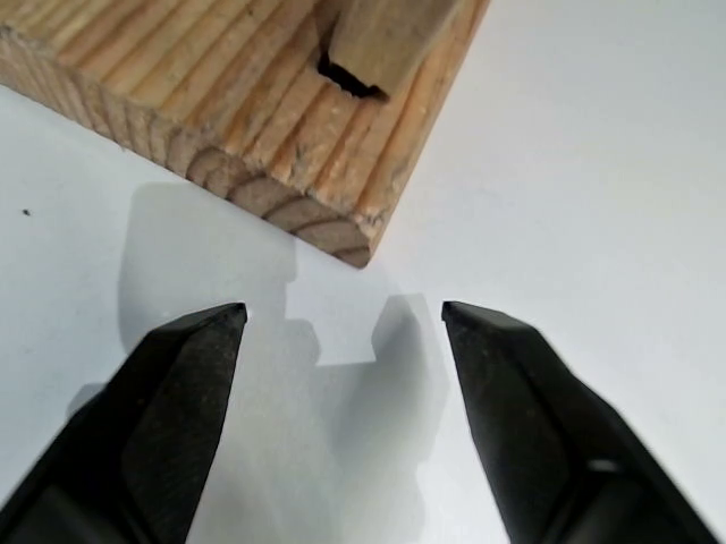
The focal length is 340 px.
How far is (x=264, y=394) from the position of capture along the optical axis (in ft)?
0.34

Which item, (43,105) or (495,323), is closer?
(495,323)

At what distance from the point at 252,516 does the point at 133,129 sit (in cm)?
11.7

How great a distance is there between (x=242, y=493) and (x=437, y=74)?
143 mm

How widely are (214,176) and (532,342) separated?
99mm

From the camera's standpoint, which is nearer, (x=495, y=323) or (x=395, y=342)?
(x=495, y=323)

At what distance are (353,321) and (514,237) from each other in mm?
72

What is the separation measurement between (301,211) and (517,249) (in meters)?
0.08

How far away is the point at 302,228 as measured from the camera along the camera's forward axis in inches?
4.41

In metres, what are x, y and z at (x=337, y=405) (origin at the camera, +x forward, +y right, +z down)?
(0.107, -0.006, 0.036)

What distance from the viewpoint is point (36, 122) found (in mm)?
111

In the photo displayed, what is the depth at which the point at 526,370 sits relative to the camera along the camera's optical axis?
0.205ft

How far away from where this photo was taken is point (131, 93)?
0.302 ft

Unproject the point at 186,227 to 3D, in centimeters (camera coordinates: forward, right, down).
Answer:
(11.2, -5.6, -2.1)

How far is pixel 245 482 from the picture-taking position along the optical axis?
0.10m

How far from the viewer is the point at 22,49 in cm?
9.1

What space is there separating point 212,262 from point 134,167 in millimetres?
41

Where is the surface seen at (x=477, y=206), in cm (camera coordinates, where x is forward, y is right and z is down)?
(13.4, 4.6, -3.3)

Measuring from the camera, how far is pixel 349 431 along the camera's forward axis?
0.347 feet

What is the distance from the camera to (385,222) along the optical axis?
0.10 meters
